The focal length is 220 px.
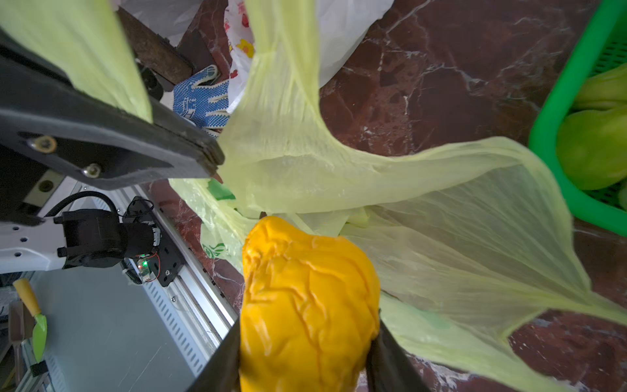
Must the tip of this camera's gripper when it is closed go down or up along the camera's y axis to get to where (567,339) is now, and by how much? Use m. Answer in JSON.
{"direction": "down", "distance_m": 0.094}

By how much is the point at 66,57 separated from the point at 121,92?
1.6cm

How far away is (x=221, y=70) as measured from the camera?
455 millimetres

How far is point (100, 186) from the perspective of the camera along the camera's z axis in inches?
4.40

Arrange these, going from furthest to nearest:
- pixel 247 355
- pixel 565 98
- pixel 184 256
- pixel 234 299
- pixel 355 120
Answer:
pixel 184 256 > pixel 234 299 > pixel 355 120 > pixel 565 98 > pixel 247 355

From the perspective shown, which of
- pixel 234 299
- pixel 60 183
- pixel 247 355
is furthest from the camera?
pixel 234 299

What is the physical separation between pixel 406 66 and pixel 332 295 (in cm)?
36.3

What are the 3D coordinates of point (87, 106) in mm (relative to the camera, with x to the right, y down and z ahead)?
(-73, -28, 73)

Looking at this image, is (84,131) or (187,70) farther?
(187,70)

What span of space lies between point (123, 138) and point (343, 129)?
1.027ft

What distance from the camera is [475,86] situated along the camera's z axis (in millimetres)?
295

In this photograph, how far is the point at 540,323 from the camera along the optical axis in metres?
0.250

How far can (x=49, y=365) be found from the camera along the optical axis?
1.834 feet

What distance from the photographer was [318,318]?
67 millimetres

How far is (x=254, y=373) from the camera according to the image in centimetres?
6.4

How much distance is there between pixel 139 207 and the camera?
48.3 cm

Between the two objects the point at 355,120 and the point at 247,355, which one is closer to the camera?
the point at 247,355

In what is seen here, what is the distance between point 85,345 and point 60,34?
739 mm

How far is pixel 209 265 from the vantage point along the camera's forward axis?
42.1 centimetres

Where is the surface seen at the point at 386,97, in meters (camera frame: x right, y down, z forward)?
(0.122, -0.141, 0.335)

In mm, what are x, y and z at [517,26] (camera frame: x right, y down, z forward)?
(274, -206, 285)

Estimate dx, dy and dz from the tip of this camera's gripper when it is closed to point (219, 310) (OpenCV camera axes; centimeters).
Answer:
(-15.7, 14.1, 30.5)

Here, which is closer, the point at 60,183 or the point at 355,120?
the point at 60,183

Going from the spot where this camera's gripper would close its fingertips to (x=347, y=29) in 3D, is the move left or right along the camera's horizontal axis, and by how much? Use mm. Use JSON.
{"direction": "right", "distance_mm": 47}

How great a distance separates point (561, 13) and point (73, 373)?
3.566ft

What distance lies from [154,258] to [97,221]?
12.2 cm

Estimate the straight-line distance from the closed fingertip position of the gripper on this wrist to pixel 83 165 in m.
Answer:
0.121
